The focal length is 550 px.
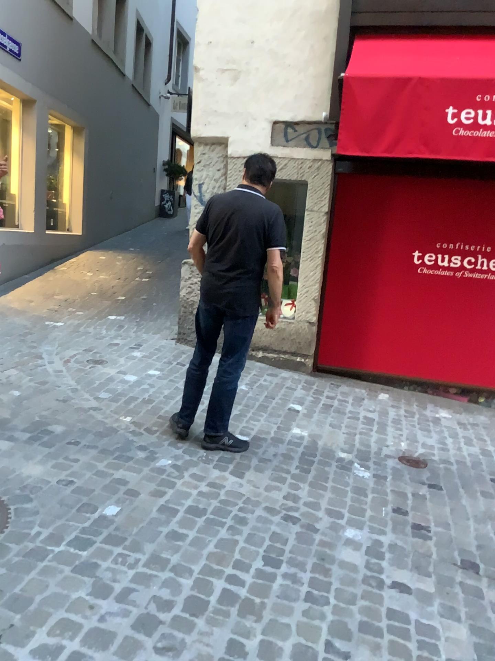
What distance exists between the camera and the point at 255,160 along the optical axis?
297 centimetres

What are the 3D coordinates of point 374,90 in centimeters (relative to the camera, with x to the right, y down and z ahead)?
(92, -168, 396)

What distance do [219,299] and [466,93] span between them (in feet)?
7.80

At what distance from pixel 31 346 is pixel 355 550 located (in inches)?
134

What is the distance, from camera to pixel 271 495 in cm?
277

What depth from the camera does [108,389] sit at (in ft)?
12.9

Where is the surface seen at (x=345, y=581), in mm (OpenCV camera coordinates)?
(390, 1014, 2156)

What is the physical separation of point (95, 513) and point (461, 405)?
11.7 feet

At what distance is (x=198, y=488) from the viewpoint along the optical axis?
8.96 ft

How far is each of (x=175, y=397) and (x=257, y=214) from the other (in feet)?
5.46

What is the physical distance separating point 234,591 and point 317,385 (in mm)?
2925

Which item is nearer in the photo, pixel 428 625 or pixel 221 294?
pixel 428 625

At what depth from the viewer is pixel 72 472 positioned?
8.79 ft

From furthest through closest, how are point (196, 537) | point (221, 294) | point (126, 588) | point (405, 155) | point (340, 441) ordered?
point (405, 155), point (340, 441), point (221, 294), point (196, 537), point (126, 588)

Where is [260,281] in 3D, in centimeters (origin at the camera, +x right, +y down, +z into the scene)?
(8, -23, 303)

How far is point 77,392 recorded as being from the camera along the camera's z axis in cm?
381

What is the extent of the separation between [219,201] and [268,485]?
154cm

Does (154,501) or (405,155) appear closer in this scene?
(154,501)

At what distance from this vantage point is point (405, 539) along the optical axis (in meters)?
2.54

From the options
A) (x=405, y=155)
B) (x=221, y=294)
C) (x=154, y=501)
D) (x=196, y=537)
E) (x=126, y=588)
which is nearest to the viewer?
(x=126, y=588)

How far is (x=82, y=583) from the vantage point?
1.88 meters

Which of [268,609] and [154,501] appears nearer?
[268,609]

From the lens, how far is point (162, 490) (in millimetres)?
2639
